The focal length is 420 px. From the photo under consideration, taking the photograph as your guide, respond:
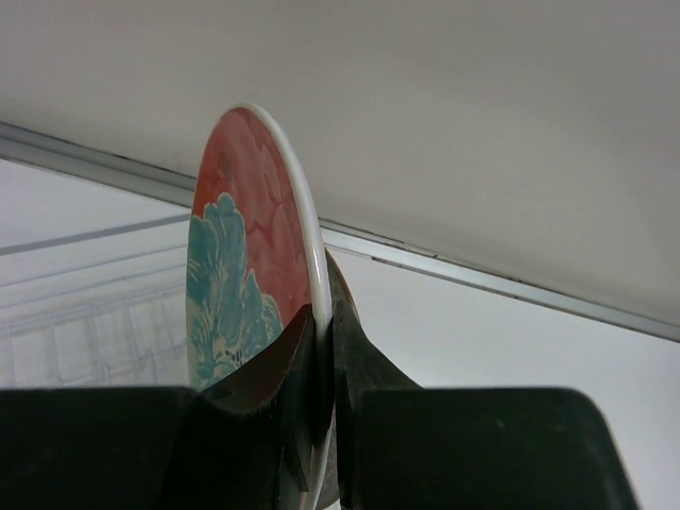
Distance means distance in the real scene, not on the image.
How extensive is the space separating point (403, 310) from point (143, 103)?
354 mm

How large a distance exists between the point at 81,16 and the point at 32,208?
197mm

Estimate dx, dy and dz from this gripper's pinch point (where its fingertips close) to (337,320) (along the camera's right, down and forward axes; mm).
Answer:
(4, -1, -28)

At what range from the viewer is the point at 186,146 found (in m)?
0.46

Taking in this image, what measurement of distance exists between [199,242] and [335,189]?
0.25 meters

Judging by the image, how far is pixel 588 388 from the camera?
51.7cm

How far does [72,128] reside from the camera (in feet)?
1.49

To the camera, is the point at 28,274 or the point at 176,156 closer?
the point at 28,274

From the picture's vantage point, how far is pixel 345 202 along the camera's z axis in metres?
0.50

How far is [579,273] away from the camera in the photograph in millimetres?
558

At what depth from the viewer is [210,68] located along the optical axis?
1.219 feet

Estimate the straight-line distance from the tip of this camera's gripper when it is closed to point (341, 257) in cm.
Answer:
36.0

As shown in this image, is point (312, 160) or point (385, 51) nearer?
point (385, 51)

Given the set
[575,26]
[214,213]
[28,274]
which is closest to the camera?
[214,213]

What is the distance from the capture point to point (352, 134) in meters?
0.41

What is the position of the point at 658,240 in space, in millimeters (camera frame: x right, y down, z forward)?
(369, -20, 484)

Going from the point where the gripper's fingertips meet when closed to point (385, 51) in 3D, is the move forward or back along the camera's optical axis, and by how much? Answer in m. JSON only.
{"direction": "forward", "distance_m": 0.189}

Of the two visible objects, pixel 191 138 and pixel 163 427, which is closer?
pixel 163 427

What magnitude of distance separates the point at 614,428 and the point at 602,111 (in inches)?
14.73

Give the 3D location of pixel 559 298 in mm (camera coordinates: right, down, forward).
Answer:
(308, 56, 591)

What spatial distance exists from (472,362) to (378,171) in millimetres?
245

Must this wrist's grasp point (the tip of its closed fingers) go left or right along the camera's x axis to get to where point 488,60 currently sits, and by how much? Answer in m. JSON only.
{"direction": "right", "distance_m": 0.122}

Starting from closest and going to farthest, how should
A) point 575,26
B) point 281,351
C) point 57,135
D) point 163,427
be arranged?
point 163,427 → point 281,351 → point 575,26 → point 57,135

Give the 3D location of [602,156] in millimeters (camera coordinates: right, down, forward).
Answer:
(249, -97, 396)

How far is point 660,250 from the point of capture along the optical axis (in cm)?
49.8

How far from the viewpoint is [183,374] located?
0.39 m

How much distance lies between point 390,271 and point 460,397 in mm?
488
